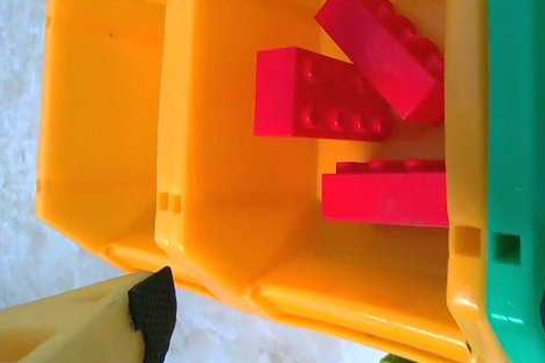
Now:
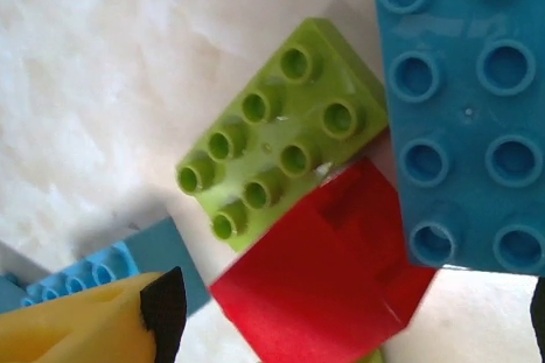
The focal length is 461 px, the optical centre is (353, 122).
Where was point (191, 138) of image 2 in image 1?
out of view
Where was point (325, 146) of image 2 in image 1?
out of view
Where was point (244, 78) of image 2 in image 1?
out of view
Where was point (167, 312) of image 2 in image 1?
on the gripper
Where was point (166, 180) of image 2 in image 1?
out of view
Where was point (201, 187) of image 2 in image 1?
out of view
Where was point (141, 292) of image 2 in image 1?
on the gripper
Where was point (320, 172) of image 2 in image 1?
out of view
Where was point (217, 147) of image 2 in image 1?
out of view
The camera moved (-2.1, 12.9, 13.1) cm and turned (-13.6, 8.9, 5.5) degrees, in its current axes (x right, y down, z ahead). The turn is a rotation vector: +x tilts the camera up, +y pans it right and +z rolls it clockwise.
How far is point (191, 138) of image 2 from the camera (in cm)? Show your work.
Match in image 1: out of view, so can't triangulate
Depth: about 14.2 cm
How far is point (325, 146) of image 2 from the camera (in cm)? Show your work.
Match in image 1: out of view, so can't triangulate
Depth: about 11.0 cm
